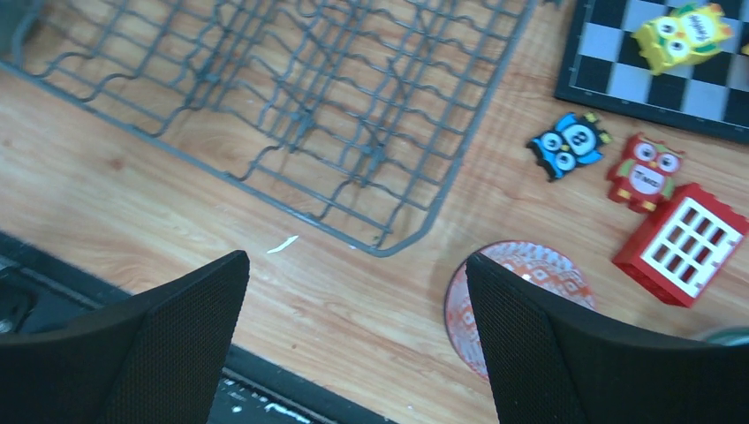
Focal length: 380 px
### Width of the red owl at (640, 176) please.
Options: 5.6 centimetres | 10.2 centimetres | 18.6 centimetres | 33.9 centimetres
5.6 centimetres

